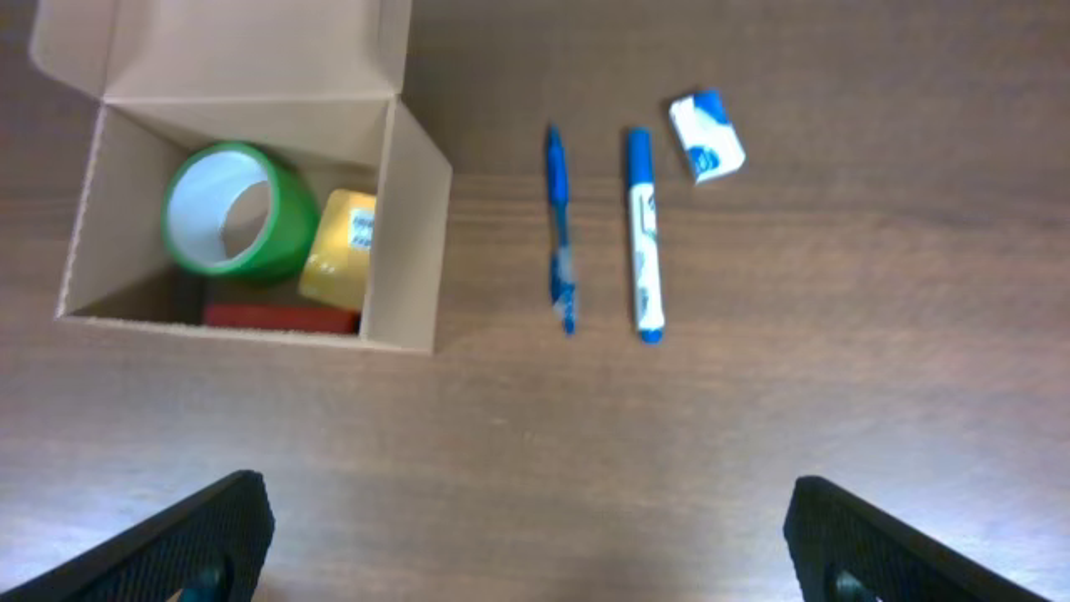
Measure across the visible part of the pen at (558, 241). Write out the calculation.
Actual span ~ 14.4 cm
Edges: (550, 126), (566, 332)
Span in pixels = sqrt((566 - 550)**2 + (332 - 126)**2) = 207 px
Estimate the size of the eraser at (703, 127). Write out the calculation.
Actual span ~ 5.9 cm
Edges: (690, 94), (723, 177)
Span in pixels = sqrt((723 - 690)**2 + (177 - 94)**2) = 89 px
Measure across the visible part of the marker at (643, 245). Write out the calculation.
Actual span ~ 14.2 cm
Edges: (636, 127), (650, 342)
Span in pixels = sqrt((650 - 636)**2 + (342 - 127)**2) = 215 px
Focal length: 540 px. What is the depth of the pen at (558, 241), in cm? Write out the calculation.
Distance = focal length * actual span / span in pixels = 540 * 14.4 / 207 = 37.6 cm
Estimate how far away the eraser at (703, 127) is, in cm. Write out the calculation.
Distance = focal length * actual span / span in pixels = 540 * 5.9 / 89 = 35.8 cm
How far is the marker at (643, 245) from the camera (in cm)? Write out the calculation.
Distance = focal length * actual span / span in pixels = 540 * 14.2 / 215 = 35.7 cm
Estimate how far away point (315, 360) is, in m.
0.385
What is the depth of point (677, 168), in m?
0.363
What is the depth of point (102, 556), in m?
0.063
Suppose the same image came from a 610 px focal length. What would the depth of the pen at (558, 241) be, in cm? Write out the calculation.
Distance = focal length * actual span / span in pixels = 610 * 14.4 / 207 = 42.4 cm
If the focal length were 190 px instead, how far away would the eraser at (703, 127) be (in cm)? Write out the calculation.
Distance = focal length * actual span / span in pixels = 190 * 5.9 / 89 = 12.6 cm
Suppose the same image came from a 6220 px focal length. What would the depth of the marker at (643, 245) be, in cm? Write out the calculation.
Distance = focal length * actual span / span in pixels = 6220 * 14.2 / 215 = 410.8 cm
